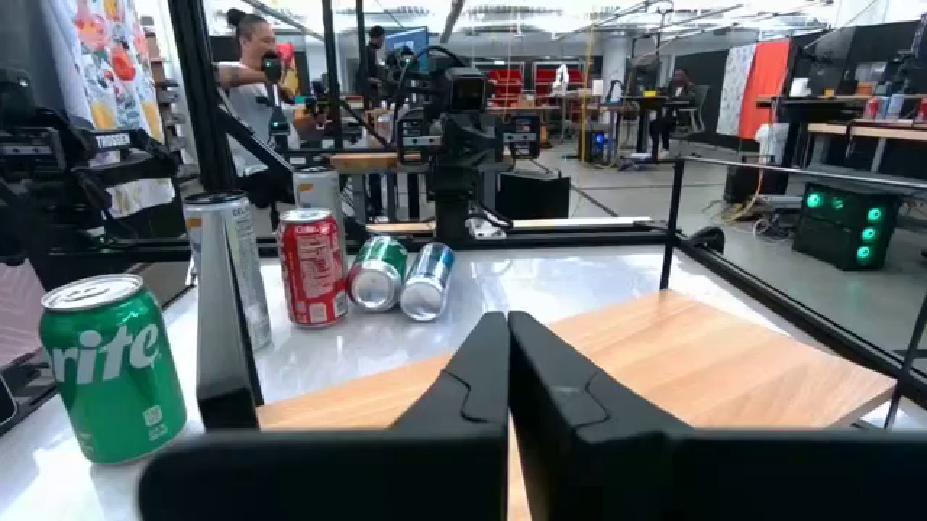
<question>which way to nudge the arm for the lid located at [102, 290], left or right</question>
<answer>left</answer>
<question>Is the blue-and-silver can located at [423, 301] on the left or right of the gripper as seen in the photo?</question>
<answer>left</answer>
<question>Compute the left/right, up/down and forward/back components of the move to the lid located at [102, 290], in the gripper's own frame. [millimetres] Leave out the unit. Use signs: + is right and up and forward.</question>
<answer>(-258, -77, 197)</answer>
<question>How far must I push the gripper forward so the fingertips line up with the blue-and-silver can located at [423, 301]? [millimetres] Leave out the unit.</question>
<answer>387</answer>
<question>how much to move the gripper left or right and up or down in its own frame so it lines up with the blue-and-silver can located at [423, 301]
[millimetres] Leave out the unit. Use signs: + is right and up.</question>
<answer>(-53, -177)</answer>
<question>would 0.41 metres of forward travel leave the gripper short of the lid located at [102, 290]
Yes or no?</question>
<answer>No.</answer>
